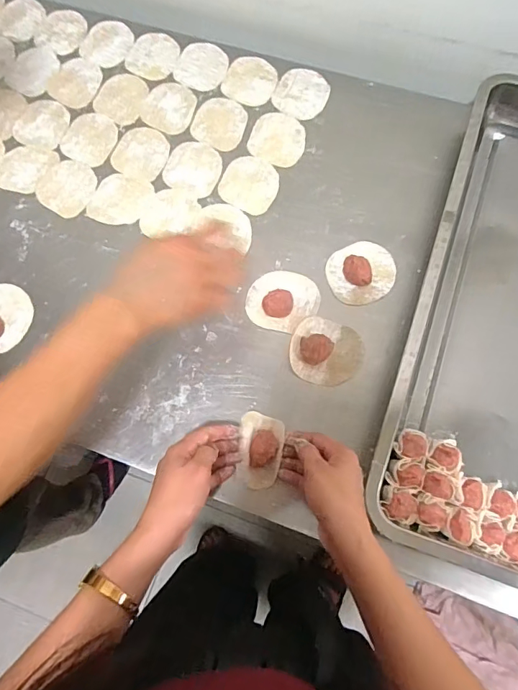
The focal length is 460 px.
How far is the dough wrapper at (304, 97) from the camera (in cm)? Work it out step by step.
Edges: (278, 82), (326, 104)
Physical size ≈ 7.5 cm
Apparent size = sqrt((326 - 278)^2 + (104 - 82)^2) = 53 px
Depth = focal length * physical size / apparent size = 460 * 7.5 / 53 = 65.1 cm
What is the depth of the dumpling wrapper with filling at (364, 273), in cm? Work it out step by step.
Edges: (324, 273), (396, 273)
Physical size ≈ 8.6 cm
Apparent size = 396 - 324 = 72 px
Depth = focal length * physical size / apparent size = 460 * 8.6 / 72 = 54.9 cm
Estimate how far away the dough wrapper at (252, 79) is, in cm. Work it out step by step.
Edges: (262, 58), (239, 103)
Physical size ≈ 7.3 cm
Apparent size = sqrt((262 - 239)^2 + (103 - 58)^2) = 51 px
Depth = focal length * physical size / apparent size = 460 * 7.3 / 51 = 65.8 cm
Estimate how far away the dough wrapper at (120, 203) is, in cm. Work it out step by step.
Edges: (133, 179), (105, 224)
Physical size ≈ 7.1 cm
Apparent size = sqrt((133 - 105)^2 + (224 - 179)^2) = 53 px
Depth = focal length * physical size / apparent size = 460 * 7.1 / 53 = 61.6 cm
